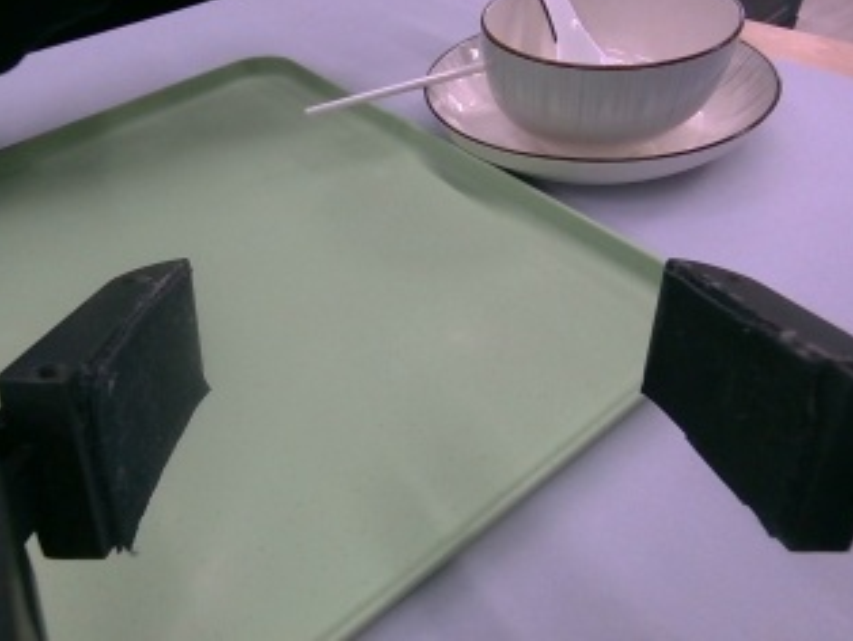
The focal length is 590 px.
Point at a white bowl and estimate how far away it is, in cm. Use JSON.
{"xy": [666, 31], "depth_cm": 29.8}
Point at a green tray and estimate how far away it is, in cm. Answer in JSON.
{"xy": [427, 308], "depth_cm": 24.7}
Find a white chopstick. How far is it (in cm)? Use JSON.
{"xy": [332, 104], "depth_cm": 35.2}
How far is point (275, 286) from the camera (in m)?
0.268
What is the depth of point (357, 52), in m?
0.459
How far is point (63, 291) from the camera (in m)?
0.283
